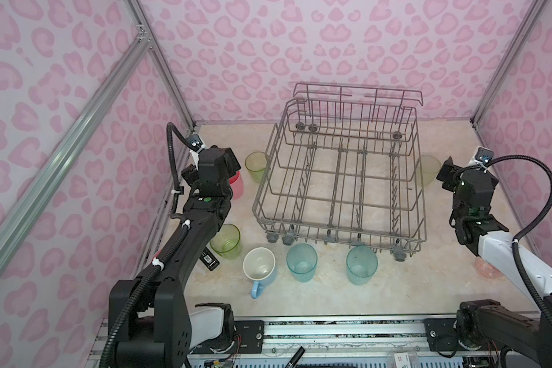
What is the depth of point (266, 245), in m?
0.902
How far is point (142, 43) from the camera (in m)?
0.897
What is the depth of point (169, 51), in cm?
101.5
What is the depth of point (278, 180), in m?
1.047
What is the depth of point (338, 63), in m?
1.065
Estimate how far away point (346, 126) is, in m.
1.170
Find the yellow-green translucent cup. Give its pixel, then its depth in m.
(256, 171), 0.980 m
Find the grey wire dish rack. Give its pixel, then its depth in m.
(340, 163), 1.052 m
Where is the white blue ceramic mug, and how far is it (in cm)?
(257, 260), 78.1 cm
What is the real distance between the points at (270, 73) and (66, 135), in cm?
62.5
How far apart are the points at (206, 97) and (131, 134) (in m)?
0.329
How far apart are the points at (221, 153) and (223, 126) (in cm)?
59.9
